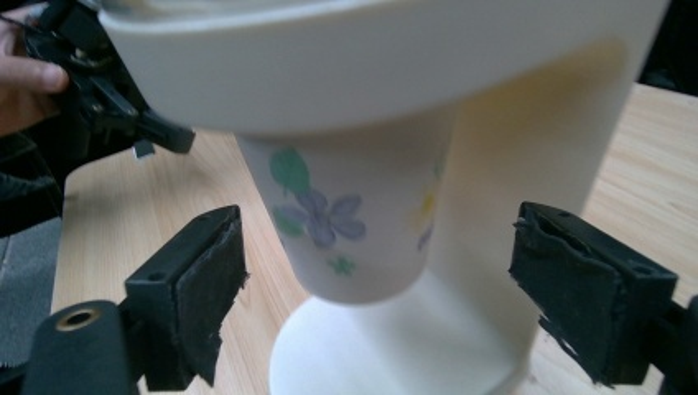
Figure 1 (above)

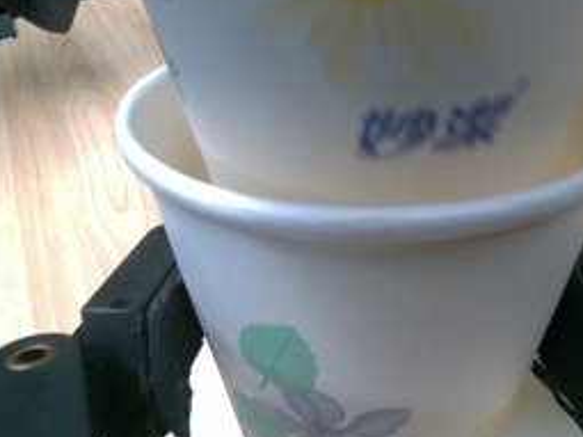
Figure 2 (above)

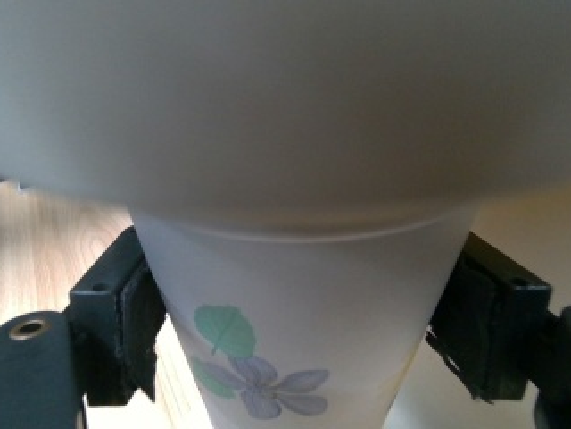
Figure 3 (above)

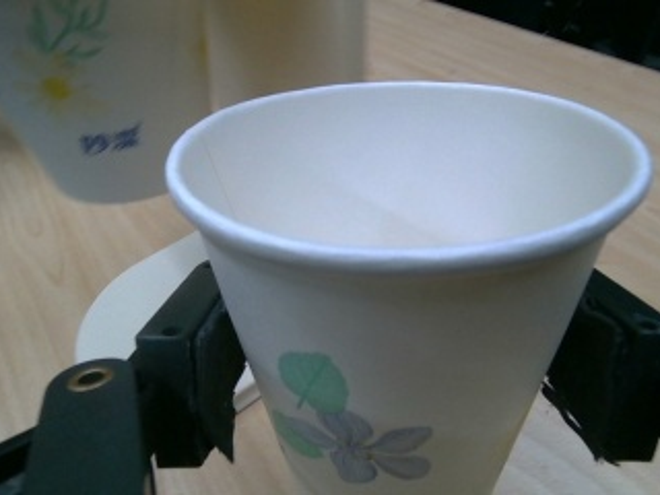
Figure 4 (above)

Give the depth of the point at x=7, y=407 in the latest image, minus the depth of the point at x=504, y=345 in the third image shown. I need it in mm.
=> 128 millimeters
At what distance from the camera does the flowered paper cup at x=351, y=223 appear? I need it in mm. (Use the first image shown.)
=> 94 millimeters
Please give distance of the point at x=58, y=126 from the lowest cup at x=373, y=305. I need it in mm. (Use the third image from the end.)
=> 275 millimeters
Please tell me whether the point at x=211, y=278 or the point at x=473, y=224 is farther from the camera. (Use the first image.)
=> The point at x=473, y=224
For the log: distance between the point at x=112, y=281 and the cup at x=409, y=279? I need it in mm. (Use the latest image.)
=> 225 millimeters
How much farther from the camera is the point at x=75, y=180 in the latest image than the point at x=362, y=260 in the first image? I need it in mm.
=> 23 millimeters
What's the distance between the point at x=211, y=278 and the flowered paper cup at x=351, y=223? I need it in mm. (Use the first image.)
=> 37 millimeters
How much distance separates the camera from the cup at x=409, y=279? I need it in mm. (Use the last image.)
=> 41 millimeters
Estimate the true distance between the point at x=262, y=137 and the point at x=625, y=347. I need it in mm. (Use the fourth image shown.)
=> 68 millimeters
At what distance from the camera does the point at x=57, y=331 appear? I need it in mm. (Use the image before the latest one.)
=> 60 millimeters
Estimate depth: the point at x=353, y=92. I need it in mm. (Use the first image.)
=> 55 millimeters
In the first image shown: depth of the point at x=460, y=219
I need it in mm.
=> 163 millimeters
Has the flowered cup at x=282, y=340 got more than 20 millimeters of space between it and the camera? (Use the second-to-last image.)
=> Yes
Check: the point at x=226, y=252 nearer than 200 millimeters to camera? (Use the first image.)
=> Yes
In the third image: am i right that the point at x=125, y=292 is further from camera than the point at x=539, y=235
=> No
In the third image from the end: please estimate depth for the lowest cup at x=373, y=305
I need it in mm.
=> 48 millimeters
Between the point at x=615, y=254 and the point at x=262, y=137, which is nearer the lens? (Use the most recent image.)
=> The point at x=262, y=137
